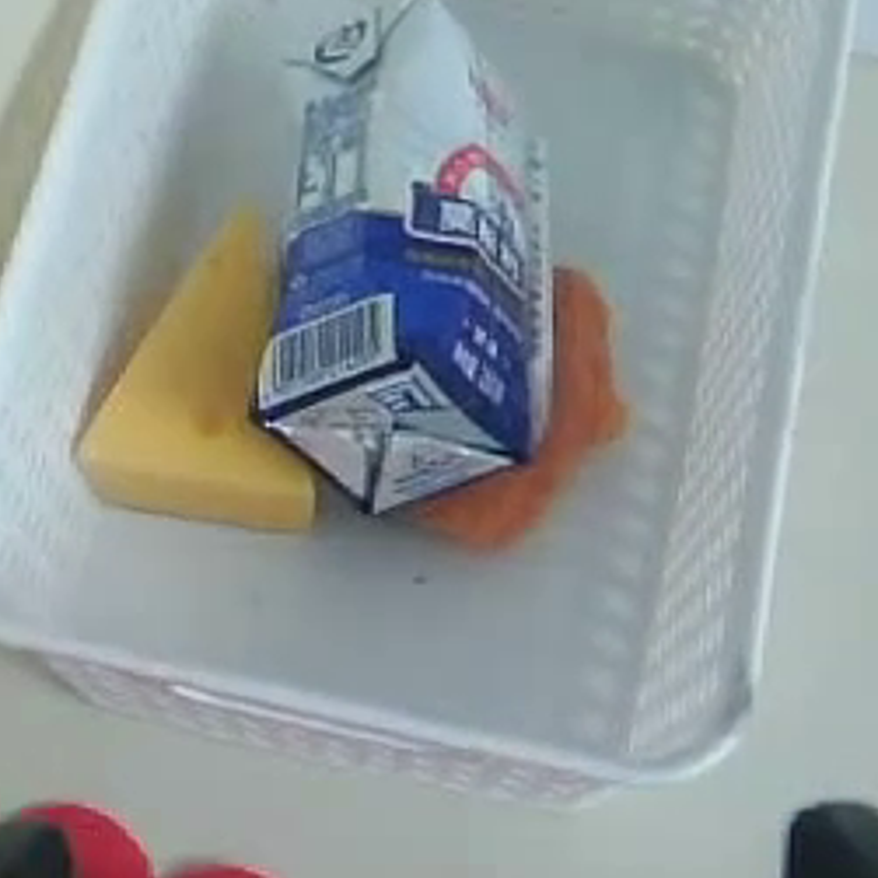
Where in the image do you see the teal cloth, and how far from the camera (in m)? There isn't a teal cloth in this view.
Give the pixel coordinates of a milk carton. 407,267
